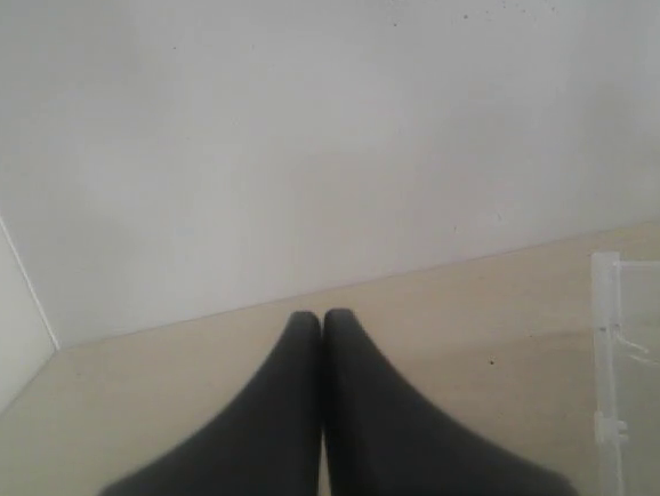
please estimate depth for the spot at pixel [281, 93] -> The camera is 0.559 metres from the spot at pixel [281, 93].
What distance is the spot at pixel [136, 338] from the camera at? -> 0.672 metres, roughly.
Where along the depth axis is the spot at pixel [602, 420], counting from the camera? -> 0.394 metres, roughly.
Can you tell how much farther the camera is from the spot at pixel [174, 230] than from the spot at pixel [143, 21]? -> Something like 0.093 metres.
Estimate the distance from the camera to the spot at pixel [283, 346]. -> I'd estimate 0.097 metres.
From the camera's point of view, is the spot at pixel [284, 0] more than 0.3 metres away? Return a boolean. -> true
